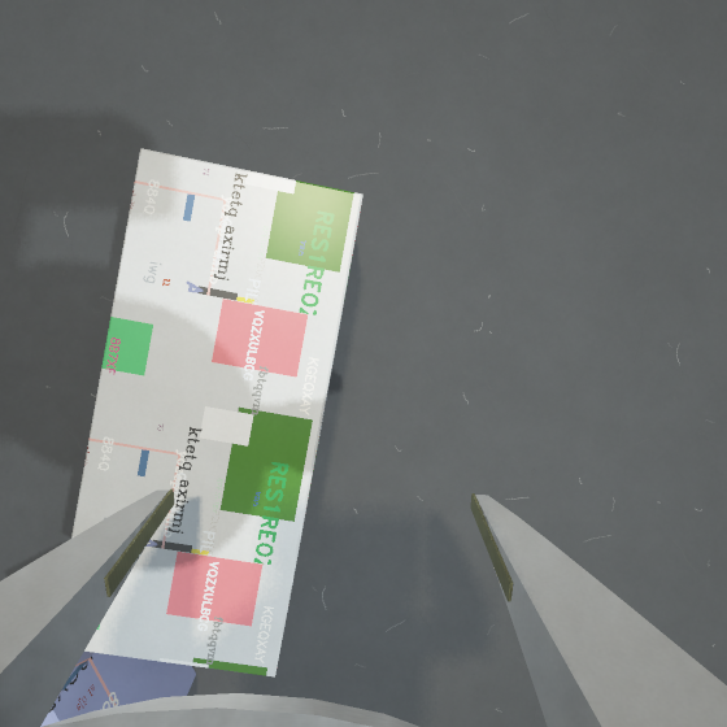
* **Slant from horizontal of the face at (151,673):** 90 degrees
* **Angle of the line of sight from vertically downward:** 4 degrees
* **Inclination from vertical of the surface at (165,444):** 90 degrees
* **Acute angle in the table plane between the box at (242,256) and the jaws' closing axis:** 81 degrees
